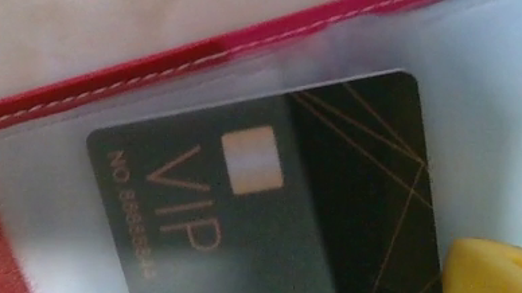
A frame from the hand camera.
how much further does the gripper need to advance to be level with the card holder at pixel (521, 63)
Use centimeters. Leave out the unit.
1.1
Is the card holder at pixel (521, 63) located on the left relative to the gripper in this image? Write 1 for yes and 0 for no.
0
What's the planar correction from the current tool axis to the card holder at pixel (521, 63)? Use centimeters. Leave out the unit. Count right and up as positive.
[5.4, 3.4]
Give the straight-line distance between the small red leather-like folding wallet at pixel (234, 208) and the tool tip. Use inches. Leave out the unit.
0.5
